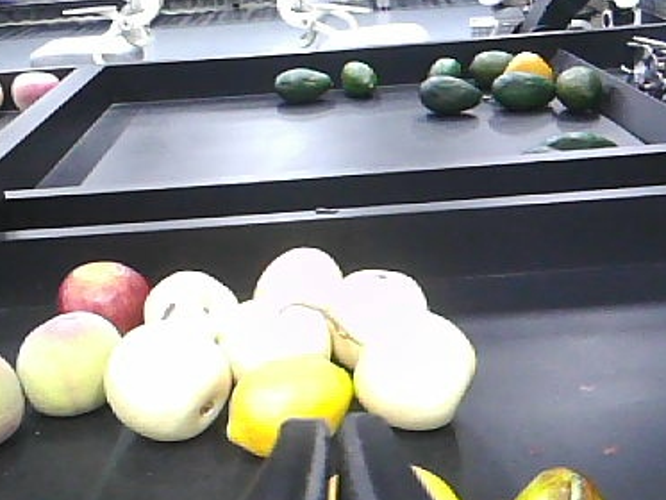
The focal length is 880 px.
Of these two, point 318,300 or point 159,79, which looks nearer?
point 318,300

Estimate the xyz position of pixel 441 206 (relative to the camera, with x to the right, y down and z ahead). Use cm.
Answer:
(10.1, -4.1, 82.5)

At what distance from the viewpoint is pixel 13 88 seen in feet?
5.060

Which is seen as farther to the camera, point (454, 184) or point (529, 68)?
point (529, 68)

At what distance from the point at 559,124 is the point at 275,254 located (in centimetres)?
63.5

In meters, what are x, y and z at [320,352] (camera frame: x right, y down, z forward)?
(-0.009, 0.075, 0.640)

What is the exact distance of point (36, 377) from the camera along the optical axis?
639 millimetres

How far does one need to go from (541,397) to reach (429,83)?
830 millimetres

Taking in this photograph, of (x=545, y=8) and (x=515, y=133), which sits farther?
(x=545, y=8)

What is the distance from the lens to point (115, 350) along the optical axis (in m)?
0.617

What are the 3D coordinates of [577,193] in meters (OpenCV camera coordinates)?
(0.228, -0.052, 0.828)

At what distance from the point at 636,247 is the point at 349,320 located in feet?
1.081

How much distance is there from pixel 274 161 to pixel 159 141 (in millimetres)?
228

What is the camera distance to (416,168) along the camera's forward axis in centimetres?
91.9

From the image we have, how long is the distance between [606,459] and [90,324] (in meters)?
0.382

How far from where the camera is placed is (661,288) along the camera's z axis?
2.600 feet

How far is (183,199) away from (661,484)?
555 millimetres

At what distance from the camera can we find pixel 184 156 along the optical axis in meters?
1.266

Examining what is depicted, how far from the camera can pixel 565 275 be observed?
830 millimetres

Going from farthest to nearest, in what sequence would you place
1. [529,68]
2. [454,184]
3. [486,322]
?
[529,68] → [454,184] → [486,322]

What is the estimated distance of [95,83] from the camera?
151.0cm

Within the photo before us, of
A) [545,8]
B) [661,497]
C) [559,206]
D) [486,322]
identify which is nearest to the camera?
[661,497]

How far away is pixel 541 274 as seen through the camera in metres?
0.838
